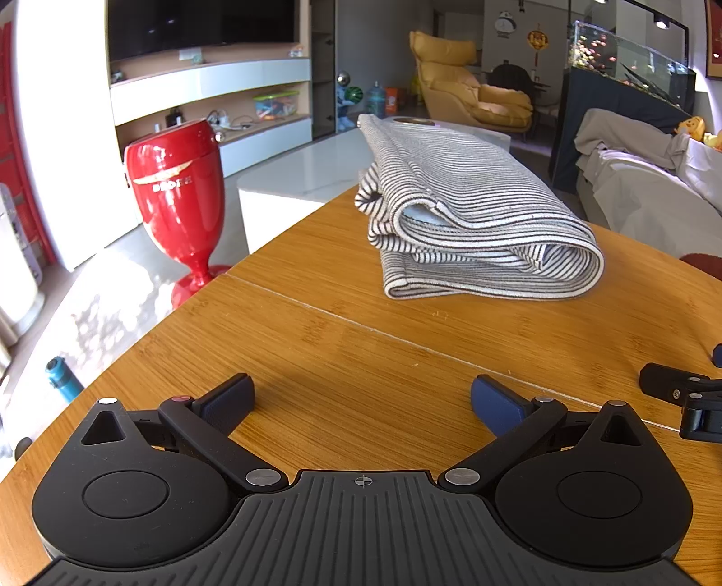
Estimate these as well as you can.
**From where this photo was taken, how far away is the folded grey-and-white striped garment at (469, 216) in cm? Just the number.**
19

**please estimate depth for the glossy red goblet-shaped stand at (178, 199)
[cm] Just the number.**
71

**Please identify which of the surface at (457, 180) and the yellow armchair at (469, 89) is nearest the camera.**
surface at (457, 180)

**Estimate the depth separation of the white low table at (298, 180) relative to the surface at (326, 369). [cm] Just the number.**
55

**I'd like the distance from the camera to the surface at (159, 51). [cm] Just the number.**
122

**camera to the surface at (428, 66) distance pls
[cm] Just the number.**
205

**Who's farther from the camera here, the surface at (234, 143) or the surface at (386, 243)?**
surface at (234, 143)

